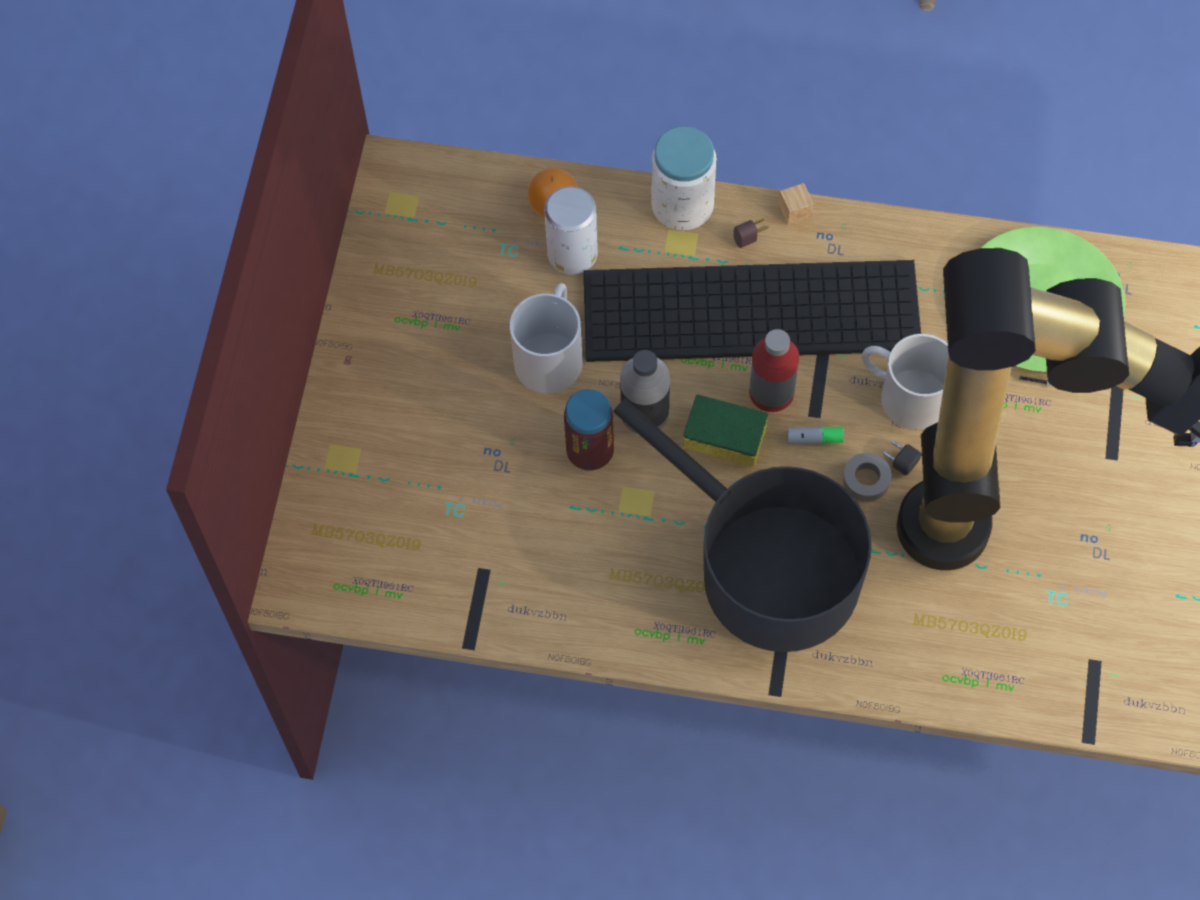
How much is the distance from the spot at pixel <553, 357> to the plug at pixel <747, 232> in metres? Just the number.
0.33
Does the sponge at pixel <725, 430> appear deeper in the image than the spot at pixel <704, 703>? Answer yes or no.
no
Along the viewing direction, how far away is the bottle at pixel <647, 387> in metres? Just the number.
2.85
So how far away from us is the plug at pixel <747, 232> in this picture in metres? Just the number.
3.03
